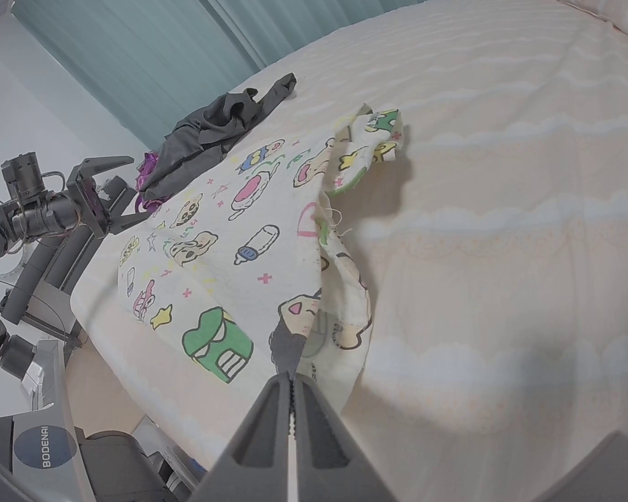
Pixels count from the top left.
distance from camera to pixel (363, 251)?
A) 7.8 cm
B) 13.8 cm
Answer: B
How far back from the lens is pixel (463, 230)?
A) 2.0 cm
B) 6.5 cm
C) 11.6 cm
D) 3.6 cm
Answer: C
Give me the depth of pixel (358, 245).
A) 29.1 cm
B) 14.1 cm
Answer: B
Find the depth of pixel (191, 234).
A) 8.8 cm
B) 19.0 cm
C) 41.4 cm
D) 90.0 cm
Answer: B
